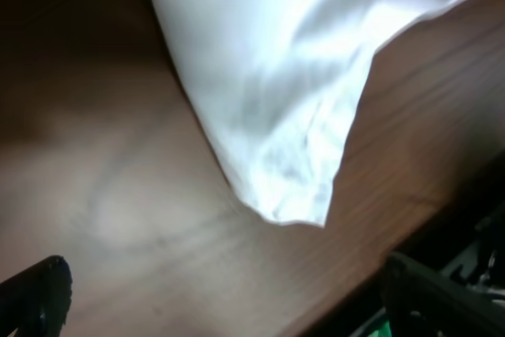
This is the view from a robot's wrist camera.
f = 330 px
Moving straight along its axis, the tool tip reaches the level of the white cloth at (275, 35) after 108 mm.
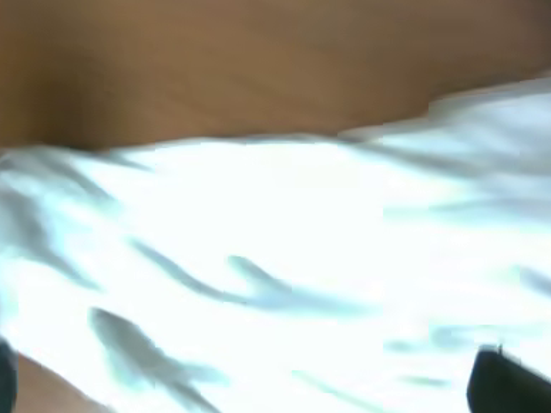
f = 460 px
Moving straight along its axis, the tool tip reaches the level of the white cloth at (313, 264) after 178 mm.
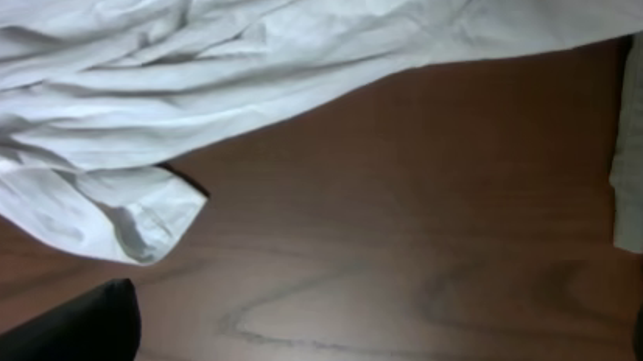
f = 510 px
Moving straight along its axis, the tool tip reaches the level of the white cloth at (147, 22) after 292 mm.
